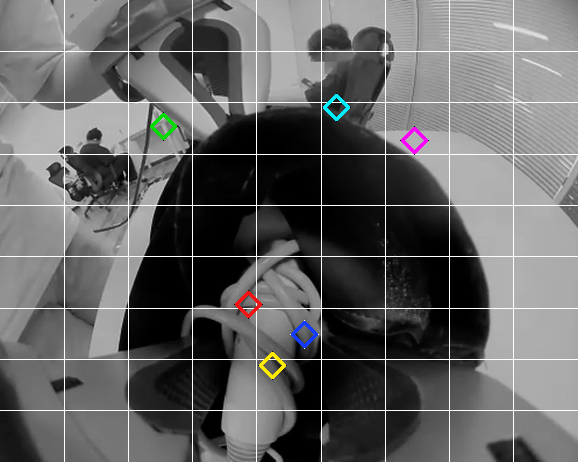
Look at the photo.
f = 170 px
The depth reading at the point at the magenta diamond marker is 35.2 cm.
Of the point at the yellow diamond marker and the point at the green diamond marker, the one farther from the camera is the point at the green diamond marker.
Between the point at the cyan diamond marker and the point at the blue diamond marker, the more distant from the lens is the point at the cyan diamond marker.
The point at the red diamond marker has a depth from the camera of 8.3 cm.
